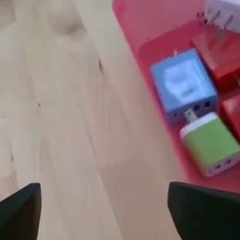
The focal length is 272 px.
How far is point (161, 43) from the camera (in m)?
0.304
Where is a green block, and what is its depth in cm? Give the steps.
Location: (211, 144)
Opposite edges: (195, 120), (227, 169)
Apparent size = sqrt((227 - 195)^2 + (169 - 120)^2) = 59 px
Physical size ≈ 4.6 cm
Depth = focal length * physical size / apparent size = 272 * 4.6 / 59 = 21.2 cm
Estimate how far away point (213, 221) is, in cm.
7.6
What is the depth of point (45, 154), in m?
0.307
